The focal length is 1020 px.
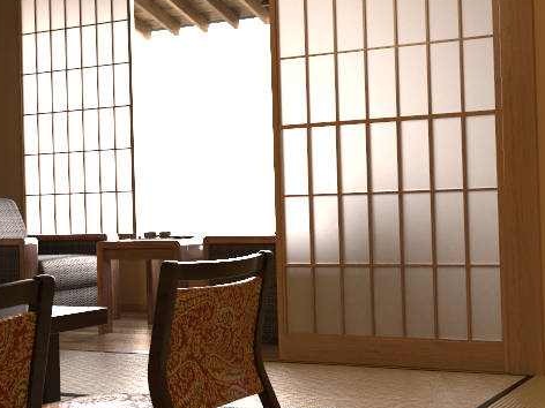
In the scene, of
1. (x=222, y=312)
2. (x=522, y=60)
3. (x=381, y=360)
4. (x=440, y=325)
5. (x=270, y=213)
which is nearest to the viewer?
(x=222, y=312)

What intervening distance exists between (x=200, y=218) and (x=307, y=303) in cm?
709

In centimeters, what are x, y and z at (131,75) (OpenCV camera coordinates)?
(-94, -85, 676)

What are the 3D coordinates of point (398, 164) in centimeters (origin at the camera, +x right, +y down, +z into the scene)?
(51, -16, 415)

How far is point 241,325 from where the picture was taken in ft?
8.32

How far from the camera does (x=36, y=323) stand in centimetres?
183

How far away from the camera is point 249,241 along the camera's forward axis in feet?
15.9

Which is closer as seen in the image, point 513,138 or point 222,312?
point 222,312

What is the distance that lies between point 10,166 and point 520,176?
4.39 meters

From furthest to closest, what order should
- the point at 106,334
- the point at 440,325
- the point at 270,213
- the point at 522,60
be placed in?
the point at 270,213, the point at 440,325, the point at 106,334, the point at 522,60

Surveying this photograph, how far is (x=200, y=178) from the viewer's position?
44.8 ft

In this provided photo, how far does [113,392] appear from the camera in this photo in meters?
3.70

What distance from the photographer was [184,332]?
231 centimetres

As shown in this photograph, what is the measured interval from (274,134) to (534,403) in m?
1.65

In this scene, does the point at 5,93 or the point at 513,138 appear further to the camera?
the point at 5,93

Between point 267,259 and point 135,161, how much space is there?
4261 millimetres

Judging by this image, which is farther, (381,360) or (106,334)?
(106,334)

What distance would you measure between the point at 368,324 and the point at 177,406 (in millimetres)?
4389

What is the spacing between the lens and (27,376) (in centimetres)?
183

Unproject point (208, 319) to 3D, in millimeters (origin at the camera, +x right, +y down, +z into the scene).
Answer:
(-149, 270, 2375)

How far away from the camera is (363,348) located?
4.22 m

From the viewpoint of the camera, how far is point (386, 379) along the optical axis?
385 centimetres

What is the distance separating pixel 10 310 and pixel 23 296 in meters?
1.45
